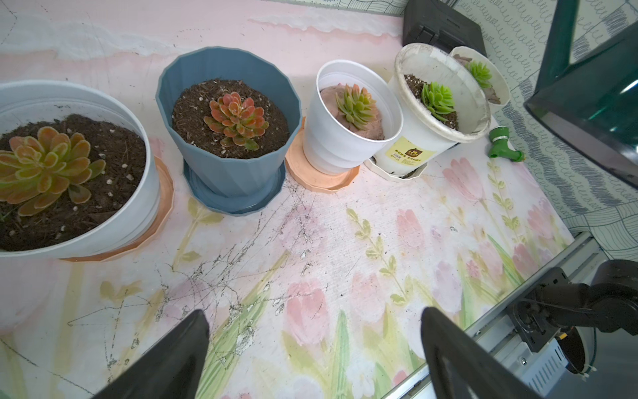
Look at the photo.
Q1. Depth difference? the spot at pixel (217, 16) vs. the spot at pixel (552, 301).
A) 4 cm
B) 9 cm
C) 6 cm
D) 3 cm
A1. C

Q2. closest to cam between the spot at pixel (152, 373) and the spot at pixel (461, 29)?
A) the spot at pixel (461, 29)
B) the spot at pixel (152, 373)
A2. B

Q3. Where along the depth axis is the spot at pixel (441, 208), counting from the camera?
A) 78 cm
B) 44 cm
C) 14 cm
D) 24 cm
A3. B

